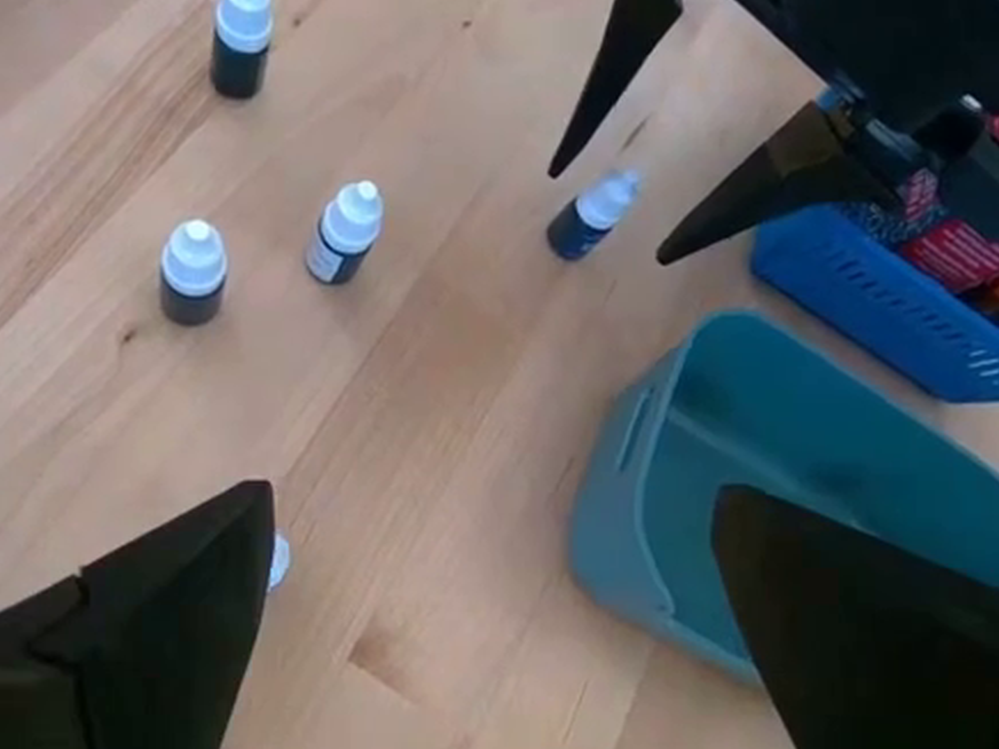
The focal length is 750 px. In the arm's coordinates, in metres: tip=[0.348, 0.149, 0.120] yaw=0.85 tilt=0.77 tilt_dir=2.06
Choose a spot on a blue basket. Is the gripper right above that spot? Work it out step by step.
Blue basket: at (977, 360)
Spot straight below the gripper: (321, 591)
Offset right in the image ≈ 0.264 m
Offset up in the image ≈ 0.098 m
Image right, in the arm's axes = (cos(yaw), sin(yaw)) = (cos(0.85), sin(0.85)) = (0.660, 0.751)
Image up, in the arm's axes = (-sin(yaw), cos(yaw)) = (-0.751, 0.660)
Move = offset right * image right + offset up * image up = 0.264 * (0.660, 0.751) + 0.098 * (-0.751, 0.660) = (0.101, 0.263) m
Goal = tip + move = (0.348, 0.149) + (0.101, 0.263) = (0.449, 0.412) m
Length of the move = sqrt(0.101^2 + 0.263^2) = 0.282 m
Lined up (within 0.02 m)? 0.282 >= 0.02, so no
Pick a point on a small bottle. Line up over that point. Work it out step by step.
Small bottle: at (580, 225)
Spot straight below the gripper: (321, 591)
Offset right in the image ≈ 0.087 m
Offset up in the image ≈ 0.135 m
Image right, in the arm's axes = (cos(yaw), sin(yaw)) = (cos(0.85), sin(0.85)) = (0.660, 0.751)
Image up, in the arm's axes = (-sin(yaw), cos(yaw)) = (-0.751, 0.660)
Move = offset right * image right + offset up * image up = 0.087 * (0.660, 0.751) + 0.135 * (-0.751, 0.660) = (-0.044, 0.154) m
Goal = tip + move = (0.348, 0.149) + (-0.044, 0.154) = (0.304, 0.303) m
Length of the move = sqrt((-0.044)^2 + 0.154^2) = 0.160 m
Lined up to begin with (within 0.02 m)? 0.160 >= 0.02, so no
